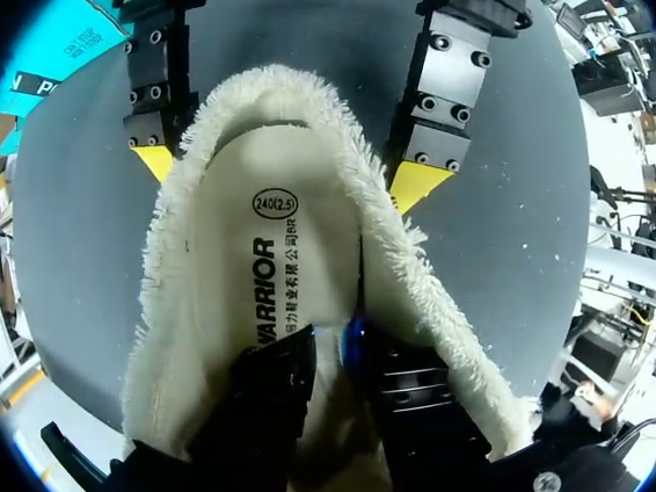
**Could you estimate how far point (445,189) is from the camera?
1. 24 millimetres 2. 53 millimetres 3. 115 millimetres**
3. 115 millimetres

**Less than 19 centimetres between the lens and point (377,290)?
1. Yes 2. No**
1. Yes

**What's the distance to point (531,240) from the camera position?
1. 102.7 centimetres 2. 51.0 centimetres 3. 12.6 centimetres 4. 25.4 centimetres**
3. 12.6 centimetres

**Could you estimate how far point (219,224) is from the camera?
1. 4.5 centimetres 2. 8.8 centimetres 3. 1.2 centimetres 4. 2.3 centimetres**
2. 8.8 centimetres

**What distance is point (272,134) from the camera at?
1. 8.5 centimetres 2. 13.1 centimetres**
1. 8.5 centimetres

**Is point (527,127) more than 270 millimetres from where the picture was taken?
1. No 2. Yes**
1. No

